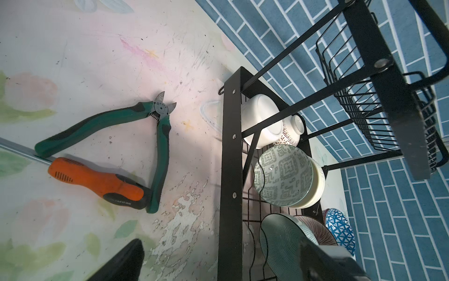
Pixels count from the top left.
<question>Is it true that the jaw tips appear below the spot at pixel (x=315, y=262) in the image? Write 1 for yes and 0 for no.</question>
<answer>0.</answer>
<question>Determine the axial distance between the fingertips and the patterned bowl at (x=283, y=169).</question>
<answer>24.5 centimetres.</answer>
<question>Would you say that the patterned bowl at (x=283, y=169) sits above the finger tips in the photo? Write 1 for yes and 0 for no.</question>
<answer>1.</answer>
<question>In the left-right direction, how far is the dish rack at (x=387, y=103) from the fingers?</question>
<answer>14.6 centimetres right.</answer>
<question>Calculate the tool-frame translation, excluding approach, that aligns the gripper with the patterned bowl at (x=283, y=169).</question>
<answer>15.2 centimetres right and 10.5 centimetres down.</answer>
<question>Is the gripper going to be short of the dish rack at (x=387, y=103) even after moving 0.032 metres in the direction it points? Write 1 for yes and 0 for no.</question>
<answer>1</answer>
